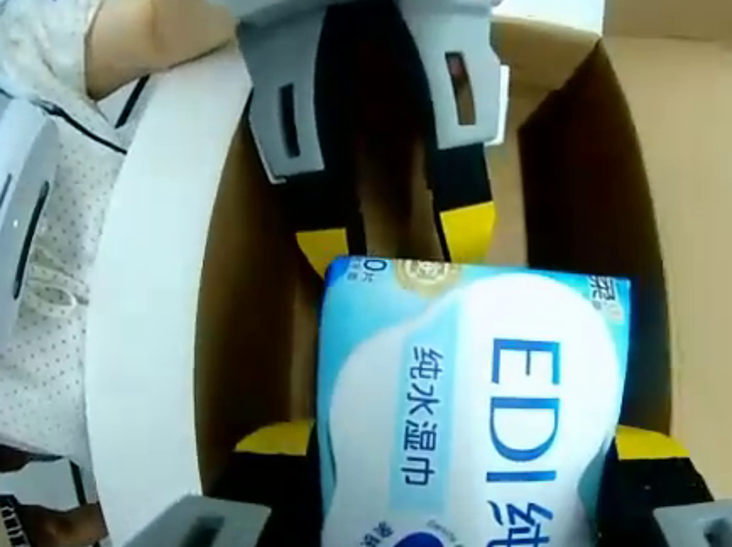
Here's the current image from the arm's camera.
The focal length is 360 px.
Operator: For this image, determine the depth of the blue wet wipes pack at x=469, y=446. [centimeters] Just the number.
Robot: 7.3
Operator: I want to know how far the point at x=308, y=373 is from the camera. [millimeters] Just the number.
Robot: 195
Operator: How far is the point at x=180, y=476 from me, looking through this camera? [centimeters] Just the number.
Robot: 17.6
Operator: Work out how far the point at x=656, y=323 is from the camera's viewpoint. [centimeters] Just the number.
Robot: 8.7
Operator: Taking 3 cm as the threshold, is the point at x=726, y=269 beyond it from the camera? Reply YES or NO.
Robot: YES
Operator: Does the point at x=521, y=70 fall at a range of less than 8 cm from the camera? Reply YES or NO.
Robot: NO
